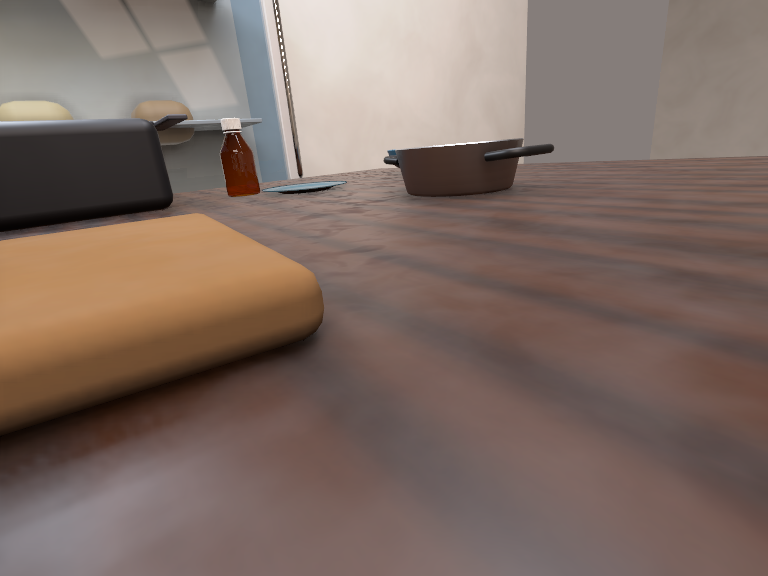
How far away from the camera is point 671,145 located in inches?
167.08

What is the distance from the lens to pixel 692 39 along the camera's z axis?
389.2cm

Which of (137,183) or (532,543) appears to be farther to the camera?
(137,183)

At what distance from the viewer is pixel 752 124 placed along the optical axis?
371.8 centimetres

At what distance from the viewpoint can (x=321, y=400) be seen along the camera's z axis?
3.97 inches

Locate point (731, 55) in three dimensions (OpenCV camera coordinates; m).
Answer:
(3.190, -2.134, 3.707)

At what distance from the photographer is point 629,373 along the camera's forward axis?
0.330 ft

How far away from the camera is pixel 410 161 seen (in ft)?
1.54

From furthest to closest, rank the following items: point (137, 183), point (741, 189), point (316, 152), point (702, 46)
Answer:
point (702, 46)
point (316, 152)
point (137, 183)
point (741, 189)

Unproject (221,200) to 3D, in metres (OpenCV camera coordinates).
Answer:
(-0.275, -0.148, 0.685)

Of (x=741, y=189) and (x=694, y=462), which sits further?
(x=741, y=189)

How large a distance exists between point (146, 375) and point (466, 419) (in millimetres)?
82

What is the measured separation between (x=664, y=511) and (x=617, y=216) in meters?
0.26

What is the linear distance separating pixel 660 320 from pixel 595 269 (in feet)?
0.18

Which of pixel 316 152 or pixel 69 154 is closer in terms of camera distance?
pixel 69 154

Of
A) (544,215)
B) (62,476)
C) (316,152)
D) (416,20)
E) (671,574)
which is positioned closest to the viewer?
(671,574)

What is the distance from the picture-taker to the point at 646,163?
664mm

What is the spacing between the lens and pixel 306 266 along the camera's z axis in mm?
225

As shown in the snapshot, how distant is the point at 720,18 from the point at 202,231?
5315 millimetres

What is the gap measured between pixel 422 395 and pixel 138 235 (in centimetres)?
18.8

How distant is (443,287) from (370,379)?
7.5 cm

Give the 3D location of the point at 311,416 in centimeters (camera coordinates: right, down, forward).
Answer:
(-1.7, 3.0, 9.5)

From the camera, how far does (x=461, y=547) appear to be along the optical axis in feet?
0.20
